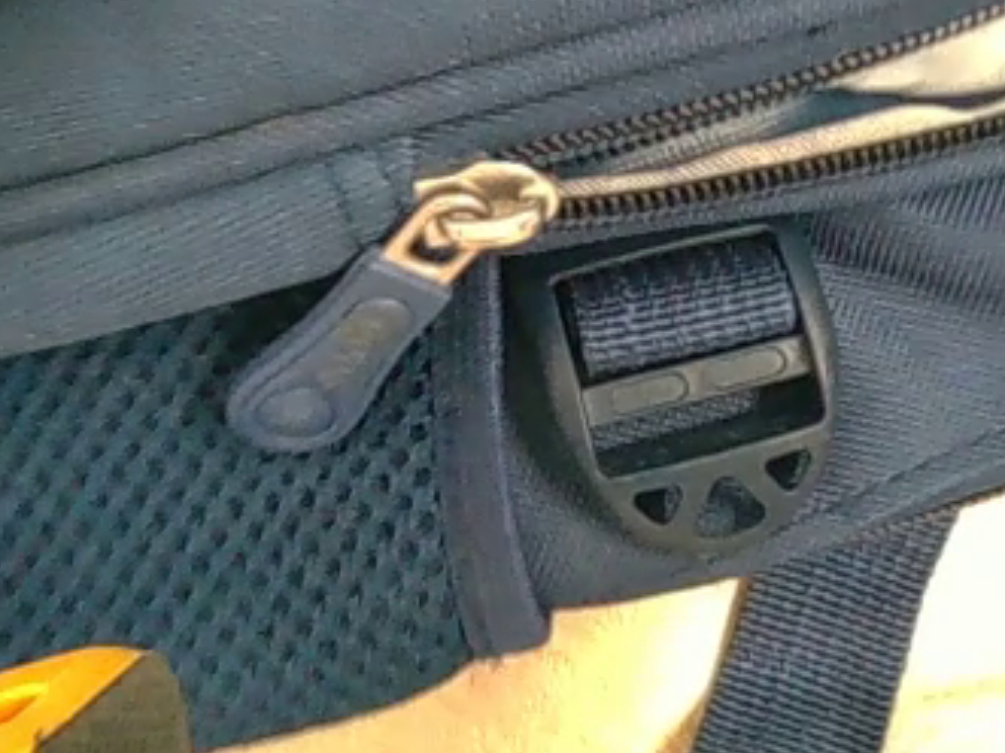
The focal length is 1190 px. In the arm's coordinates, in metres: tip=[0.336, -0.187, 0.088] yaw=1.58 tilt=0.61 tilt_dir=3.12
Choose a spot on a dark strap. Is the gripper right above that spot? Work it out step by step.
Dark strap: pixel (790, 748)
Where the gripper would land: (620, 610)
Gap right in the image: about 0.023 m
Gap up in the image: about -0.021 m
Image right, in the arm's axes = (cos(yaw), sin(yaw)) = (cos(1.58), sin(1.58)) = (-0.009, 1.000)
Image up, in the arm's axes = (-sin(yaw), cos(yaw)) = (-1.000, -0.009)
Move = gap right * image right + gap up * image up = 0.023 * (-0.009, 1.000) + (-0.021) * (-1.000, -0.009) = (0.021, 0.023) m
New position = tip + move = (0.336, -0.187) + (0.021, 0.023) = (0.357, -0.164) m
Length of the move = sqrt(0.021^2 + 0.023^2) = 0.031 m
Lined up (within 0.02 m)? 0.031 >= 0.02, so no
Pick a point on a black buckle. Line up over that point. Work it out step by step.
Black buckle: pixel (690, 414)
Where the gripper would land: (620, 610)
Gap right in the image: about 0.007 m
Gap up in the image: about 0.022 m
Image right, in the arm's axes = (cos(yaw), sin(yaw)) = (cos(1.58), sin(1.58)) = (-0.009, 1.000)
Image up, in the arm's axes = (-sin(yaw), cos(yaw)) = (-1.000, -0.009)
Move = gap right * image right + gap up * image up = 0.007 * (-0.009, 1.000) + 0.022 * (-1.000, -0.009) = (-0.022, 0.007) m
New position = tip + move = (0.336, -0.187) + (-0.022, 0.007) = (0.314, -0.180) m
Length of the move = sqrt((-0.022)^2 + 0.007^2) = 0.023 m
Lined up to begin with (within 0.02 m)? 0.023 >= 0.02, so no
